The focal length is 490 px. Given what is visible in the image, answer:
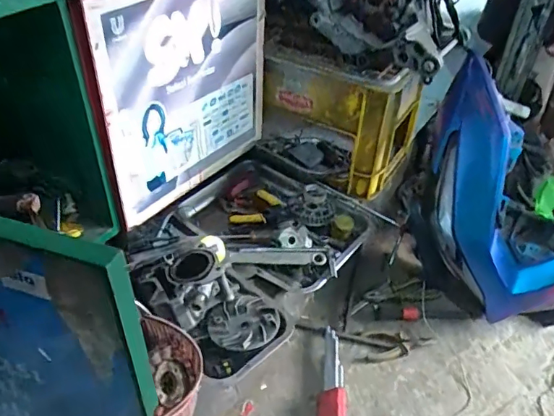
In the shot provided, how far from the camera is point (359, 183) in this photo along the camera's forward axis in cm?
105.4

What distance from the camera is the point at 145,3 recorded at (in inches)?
27.42

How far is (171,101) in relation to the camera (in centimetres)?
81.8

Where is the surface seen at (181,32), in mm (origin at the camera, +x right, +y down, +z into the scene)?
(-148, -273, 769)

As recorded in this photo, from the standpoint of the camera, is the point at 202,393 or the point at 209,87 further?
the point at 209,87

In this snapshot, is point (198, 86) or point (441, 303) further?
point (441, 303)

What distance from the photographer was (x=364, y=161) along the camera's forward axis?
102.2 cm

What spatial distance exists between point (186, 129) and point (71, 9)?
31.5 cm

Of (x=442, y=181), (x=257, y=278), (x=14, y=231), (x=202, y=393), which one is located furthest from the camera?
(x=442, y=181)

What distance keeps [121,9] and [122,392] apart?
50.9 centimetres

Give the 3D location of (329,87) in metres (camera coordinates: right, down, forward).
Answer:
(0.102, -0.234, 0.953)

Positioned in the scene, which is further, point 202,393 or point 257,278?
point 257,278

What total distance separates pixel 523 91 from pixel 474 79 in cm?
46.8

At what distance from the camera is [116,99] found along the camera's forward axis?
2.357 feet

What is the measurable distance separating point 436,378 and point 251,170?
562mm

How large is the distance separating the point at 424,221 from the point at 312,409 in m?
0.443

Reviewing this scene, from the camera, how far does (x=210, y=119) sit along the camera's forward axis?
0.926 meters

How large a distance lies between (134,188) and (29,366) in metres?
0.464

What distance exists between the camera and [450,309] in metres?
0.975

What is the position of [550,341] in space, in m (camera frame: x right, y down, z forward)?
(0.535, 0.262, 0.952)

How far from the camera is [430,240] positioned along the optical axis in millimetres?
1031

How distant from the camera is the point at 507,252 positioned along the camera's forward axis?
88.9 centimetres

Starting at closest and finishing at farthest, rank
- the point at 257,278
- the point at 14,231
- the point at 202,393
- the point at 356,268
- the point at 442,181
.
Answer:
the point at 14,231 < the point at 202,393 < the point at 257,278 < the point at 442,181 < the point at 356,268
